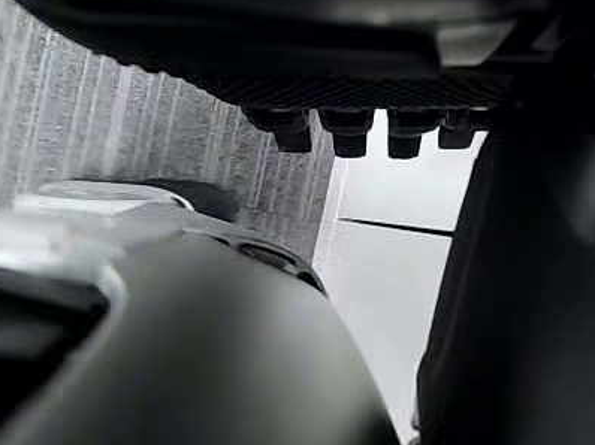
More than 70 millimeters between the camera and point (20, 441)?
No.

Looking from the camera, how much further away is point (103, 144) than point (147, 353)?
537 millimeters.

Is point (169, 136) less than 320 millimeters from the camera?
No.

What depth would a depth sensor at the camera report for point (157, 362)?
74 millimeters.

